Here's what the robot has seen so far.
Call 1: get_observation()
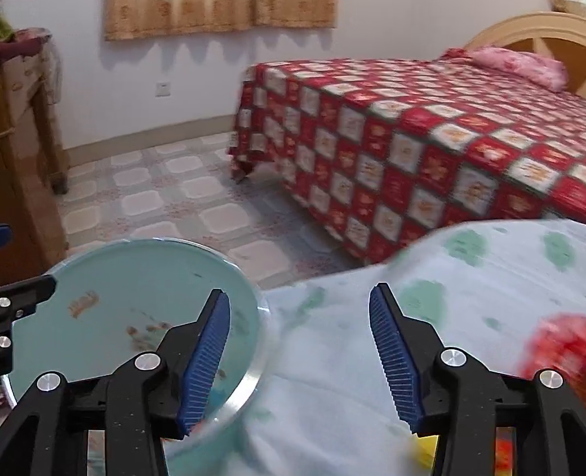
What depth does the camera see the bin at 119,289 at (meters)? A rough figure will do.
0.3

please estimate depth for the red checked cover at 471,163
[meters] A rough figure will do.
0.6

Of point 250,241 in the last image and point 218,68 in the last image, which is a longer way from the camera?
point 218,68 in the last image

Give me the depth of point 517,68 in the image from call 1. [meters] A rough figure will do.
1.6

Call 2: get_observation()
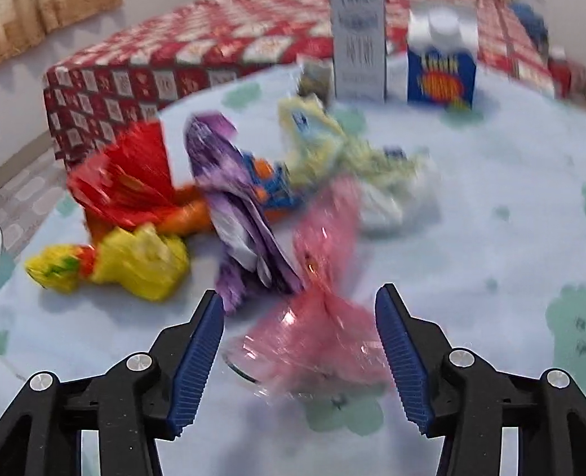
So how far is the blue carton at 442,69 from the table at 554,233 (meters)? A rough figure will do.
0.2

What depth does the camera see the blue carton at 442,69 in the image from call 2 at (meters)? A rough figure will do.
0.3

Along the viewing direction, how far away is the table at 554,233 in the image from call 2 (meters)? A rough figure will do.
0.2

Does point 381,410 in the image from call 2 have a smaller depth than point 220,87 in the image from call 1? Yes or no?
yes

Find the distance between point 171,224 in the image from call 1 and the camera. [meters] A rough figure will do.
1.4

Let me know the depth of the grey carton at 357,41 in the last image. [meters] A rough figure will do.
0.3

